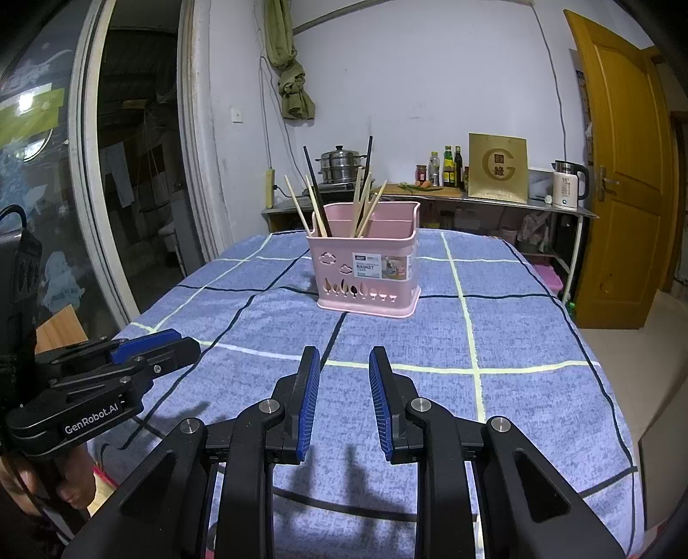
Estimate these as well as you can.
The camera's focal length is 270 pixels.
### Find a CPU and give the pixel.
Not in view.

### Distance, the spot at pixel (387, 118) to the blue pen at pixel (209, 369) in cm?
No blue pen in this image.

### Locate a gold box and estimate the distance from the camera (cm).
(497, 168), 95.9 cm

